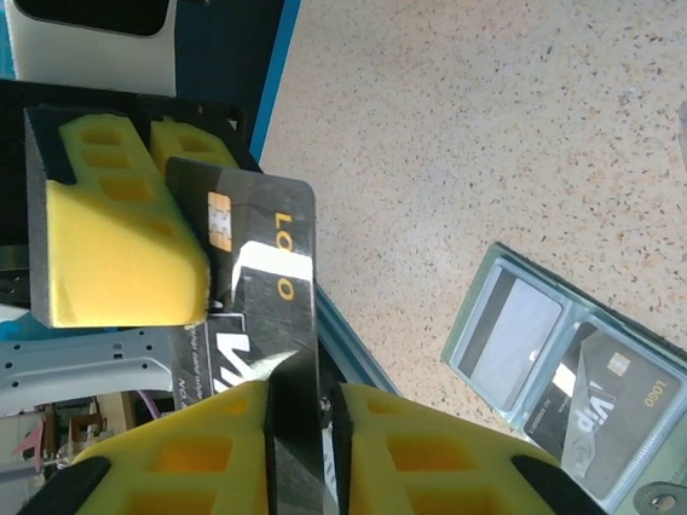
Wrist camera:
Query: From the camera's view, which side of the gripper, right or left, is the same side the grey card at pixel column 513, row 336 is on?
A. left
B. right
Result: B
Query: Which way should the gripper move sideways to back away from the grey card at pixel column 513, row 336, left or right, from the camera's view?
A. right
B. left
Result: B
